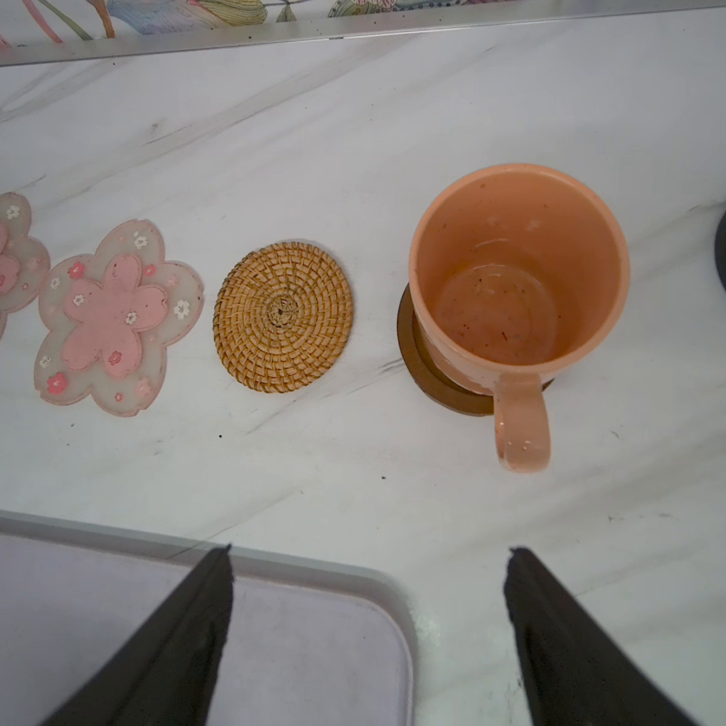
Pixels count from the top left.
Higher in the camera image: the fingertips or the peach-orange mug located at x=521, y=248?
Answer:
the peach-orange mug located at x=521, y=248
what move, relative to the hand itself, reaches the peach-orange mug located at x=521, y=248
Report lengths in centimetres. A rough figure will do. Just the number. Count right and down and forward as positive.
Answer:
[9, -3, 17]
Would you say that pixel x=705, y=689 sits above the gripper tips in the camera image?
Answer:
no
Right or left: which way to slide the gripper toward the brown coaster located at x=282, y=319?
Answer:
left
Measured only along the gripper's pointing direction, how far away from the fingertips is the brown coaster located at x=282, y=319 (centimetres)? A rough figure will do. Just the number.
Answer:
21
